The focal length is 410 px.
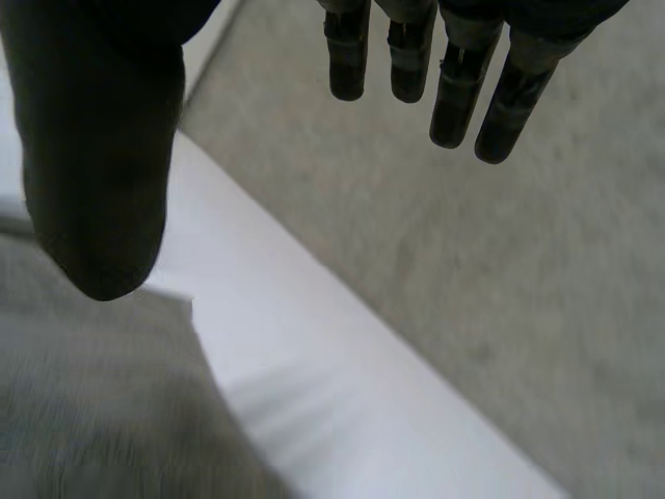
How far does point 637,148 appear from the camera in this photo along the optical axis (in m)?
0.510

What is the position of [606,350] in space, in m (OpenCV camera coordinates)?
(0.355, 0.134, 0.519)

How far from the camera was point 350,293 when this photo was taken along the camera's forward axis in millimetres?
686

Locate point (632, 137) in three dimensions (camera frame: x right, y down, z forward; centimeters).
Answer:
(38.4, -13.7, 51.2)

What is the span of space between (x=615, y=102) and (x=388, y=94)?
318 millimetres

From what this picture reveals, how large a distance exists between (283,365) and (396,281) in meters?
0.297

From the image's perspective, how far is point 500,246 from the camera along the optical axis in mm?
585

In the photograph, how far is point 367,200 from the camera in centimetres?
68.8

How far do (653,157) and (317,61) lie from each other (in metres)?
0.536

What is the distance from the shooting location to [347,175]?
0.707 meters

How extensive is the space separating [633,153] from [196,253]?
1.840 ft

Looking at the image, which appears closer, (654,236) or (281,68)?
(654,236)

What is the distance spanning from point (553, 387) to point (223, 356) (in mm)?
444

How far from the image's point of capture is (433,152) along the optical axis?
63.6cm

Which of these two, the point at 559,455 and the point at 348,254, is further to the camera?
the point at 348,254

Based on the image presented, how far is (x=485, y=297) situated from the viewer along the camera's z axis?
59.3 cm

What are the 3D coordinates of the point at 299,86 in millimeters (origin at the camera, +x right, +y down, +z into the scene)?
(-54, -296, 760)

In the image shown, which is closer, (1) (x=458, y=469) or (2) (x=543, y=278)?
(1) (x=458, y=469)

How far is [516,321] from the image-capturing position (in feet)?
1.874

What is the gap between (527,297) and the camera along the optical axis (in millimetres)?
566

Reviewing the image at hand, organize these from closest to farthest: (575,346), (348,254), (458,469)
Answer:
1. (458,469)
2. (575,346)
3. (348,254)

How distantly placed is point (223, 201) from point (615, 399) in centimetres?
63.2

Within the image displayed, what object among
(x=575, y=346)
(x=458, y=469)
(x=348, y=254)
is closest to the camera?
(x=458, y=469)
